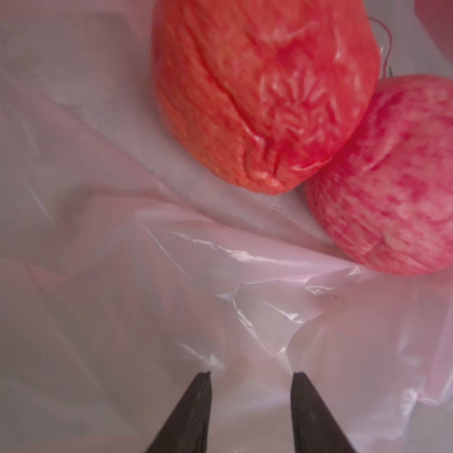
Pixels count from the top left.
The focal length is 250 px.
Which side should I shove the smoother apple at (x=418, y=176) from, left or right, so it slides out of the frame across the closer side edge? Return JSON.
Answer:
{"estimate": "left"}
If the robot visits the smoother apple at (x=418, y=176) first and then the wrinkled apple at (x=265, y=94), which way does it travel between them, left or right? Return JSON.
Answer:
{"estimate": "left"}
